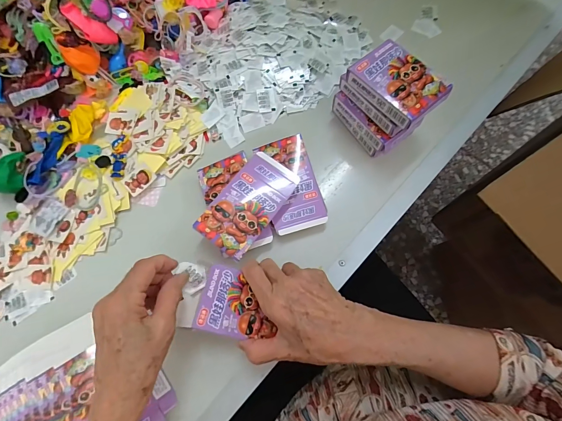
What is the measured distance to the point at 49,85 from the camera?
43.6cm

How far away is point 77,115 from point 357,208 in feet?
1.315

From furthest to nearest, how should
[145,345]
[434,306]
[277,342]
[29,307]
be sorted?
[434,306]
[29,307]
[277,342]
[145,345]

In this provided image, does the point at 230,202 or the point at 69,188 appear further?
the point at 69,188

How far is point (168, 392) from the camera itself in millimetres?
335

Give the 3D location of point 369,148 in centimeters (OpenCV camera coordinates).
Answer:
(11.4, -8.1, 39.8)

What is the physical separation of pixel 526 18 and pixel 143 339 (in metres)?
0.647

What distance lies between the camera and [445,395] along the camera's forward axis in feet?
1.108

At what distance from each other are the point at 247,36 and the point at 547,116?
1130 mm

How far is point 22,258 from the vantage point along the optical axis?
1.264ft

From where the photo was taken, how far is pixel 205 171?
0.390 m

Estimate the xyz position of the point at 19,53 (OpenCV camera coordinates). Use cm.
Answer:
(-37.2, -22.4, 43.9)

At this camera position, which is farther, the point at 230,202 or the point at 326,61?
the point at 326,61

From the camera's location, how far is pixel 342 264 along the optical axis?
367 mm

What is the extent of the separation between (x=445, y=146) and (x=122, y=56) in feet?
1.554

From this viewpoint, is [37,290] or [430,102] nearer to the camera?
[430,102]

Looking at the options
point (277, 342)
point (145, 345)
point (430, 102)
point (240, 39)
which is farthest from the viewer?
point (240, 39)

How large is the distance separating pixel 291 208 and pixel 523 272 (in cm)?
49.2

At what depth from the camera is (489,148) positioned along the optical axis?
1.059 m

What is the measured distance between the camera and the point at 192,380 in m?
0.342

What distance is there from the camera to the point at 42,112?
44.1cm

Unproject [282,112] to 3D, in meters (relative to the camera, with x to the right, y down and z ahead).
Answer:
(0.002, -0.137, 0.431)

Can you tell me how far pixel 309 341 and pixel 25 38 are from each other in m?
0.535
